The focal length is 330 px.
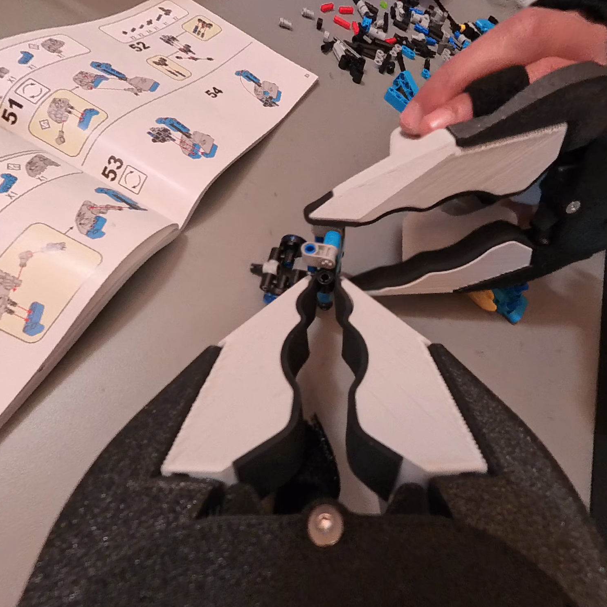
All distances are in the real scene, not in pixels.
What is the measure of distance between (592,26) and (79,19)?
289mm

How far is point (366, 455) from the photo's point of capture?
0.07m

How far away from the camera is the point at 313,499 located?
0.14m

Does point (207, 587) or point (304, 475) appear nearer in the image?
point (207, 587)

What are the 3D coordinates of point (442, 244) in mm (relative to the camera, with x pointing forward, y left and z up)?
(179, -79, 33)

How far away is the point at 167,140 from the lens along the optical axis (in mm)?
190

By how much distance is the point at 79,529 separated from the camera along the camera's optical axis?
57 mm

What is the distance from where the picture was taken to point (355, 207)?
137 millimetres

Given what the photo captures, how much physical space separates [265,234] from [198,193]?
0.04 meters

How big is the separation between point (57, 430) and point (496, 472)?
15.2cm

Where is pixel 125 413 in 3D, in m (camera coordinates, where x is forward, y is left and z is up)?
(0.142, 0.072, -0.046)

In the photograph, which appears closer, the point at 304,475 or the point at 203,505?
the point at 203,505

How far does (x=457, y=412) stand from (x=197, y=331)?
0.412ft

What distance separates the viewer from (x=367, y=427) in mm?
70

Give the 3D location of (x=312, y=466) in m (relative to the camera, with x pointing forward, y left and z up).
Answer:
(0.148, -0.005, -0.075)

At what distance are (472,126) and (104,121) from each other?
0.18m

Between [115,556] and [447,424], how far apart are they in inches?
2.52

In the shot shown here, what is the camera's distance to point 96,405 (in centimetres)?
14.1

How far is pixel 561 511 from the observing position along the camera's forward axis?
2.06 inches

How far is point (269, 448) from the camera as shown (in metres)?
0.07
